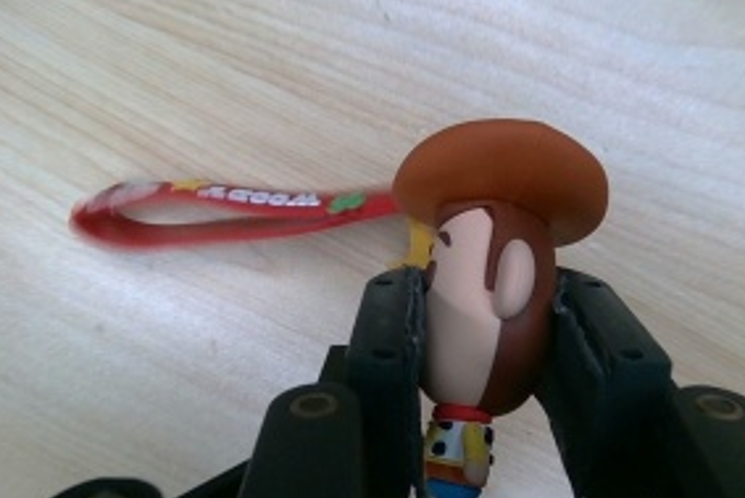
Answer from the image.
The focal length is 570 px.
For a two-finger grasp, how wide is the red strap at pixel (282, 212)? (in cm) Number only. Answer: 1.6
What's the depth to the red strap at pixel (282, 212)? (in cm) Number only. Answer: 16.9
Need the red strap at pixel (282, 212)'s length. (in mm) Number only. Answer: 94
